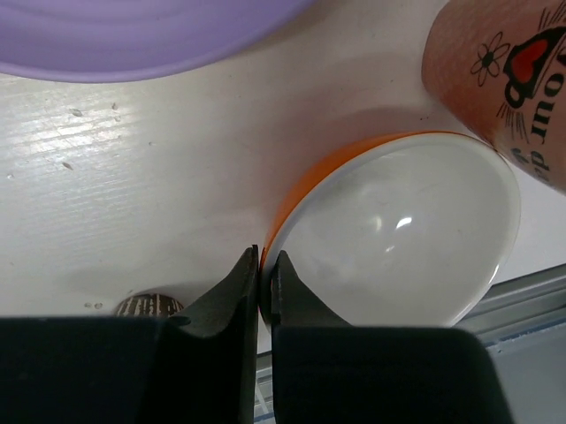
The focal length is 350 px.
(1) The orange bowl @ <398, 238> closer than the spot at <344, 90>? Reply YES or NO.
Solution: NO.
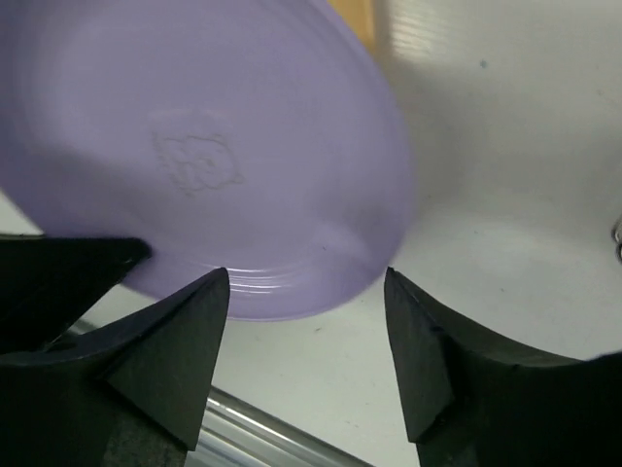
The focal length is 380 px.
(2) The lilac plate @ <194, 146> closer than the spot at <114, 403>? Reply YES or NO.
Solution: NO.
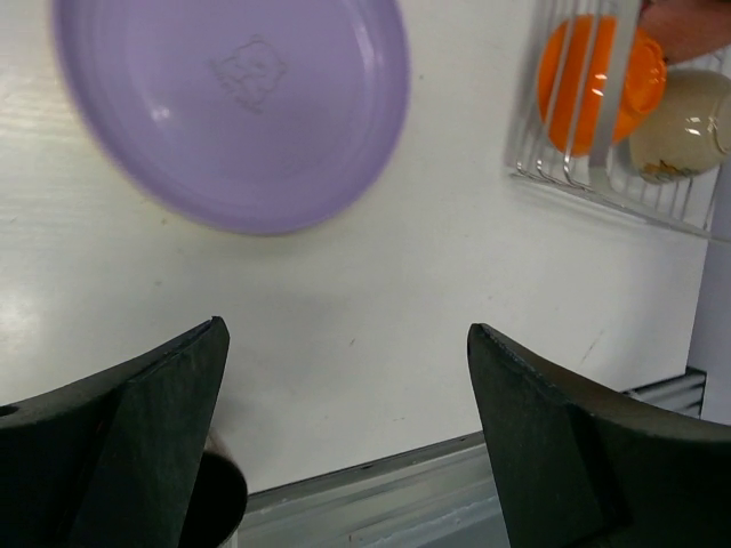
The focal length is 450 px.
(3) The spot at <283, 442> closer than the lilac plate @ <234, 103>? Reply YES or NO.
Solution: NO.
